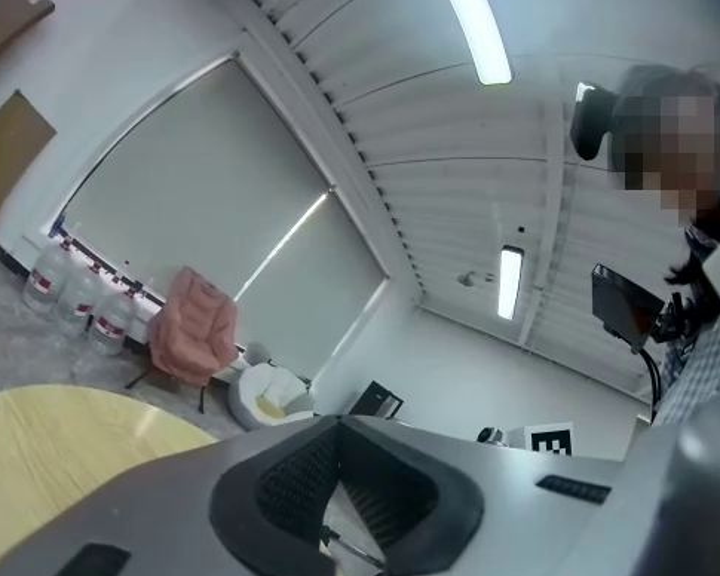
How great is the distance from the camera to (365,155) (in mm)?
2259

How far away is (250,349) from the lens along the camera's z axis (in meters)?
2.15

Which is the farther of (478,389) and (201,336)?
(478,389)

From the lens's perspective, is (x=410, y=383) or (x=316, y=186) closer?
(x=316, y=186)

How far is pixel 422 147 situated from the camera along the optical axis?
180.0 cm

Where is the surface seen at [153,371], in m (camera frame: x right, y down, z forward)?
(-1.606, 0.632, 1.252)

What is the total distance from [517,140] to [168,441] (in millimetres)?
2161

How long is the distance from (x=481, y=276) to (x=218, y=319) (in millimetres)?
2907

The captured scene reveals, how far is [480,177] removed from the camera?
1.68 metres

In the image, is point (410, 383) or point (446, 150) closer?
point (446, 150)

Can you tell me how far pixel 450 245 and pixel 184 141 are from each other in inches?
112.43

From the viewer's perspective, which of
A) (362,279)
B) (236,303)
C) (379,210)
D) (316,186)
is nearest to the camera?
(236,303)

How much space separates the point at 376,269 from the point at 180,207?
2528 millimetres

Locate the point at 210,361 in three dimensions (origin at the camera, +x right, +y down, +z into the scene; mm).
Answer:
(-1045, 504, 1308)

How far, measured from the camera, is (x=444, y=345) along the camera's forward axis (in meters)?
3.34

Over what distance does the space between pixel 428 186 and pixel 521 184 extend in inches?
34.54

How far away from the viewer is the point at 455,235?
7.942 feet

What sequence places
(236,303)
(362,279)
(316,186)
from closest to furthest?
(236,303) < (316,186) < (362,279)

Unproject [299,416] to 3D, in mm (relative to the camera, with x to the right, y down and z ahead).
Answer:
(-561, 1212, 1853)

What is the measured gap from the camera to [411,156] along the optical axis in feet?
6.38

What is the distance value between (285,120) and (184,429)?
2.52m

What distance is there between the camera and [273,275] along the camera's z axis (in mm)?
2220

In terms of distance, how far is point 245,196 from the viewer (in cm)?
183.4
